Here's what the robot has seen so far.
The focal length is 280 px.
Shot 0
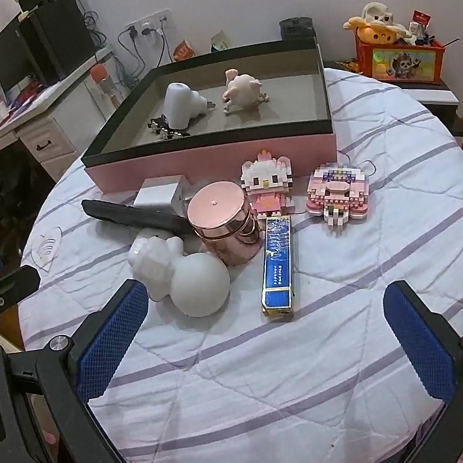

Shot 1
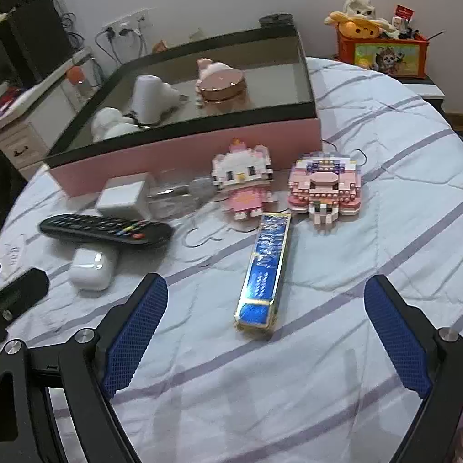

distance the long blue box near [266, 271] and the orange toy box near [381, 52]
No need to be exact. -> about 963 mm
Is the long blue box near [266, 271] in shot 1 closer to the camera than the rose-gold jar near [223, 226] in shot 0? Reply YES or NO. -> YES
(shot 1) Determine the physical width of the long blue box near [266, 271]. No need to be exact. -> about 20 mm
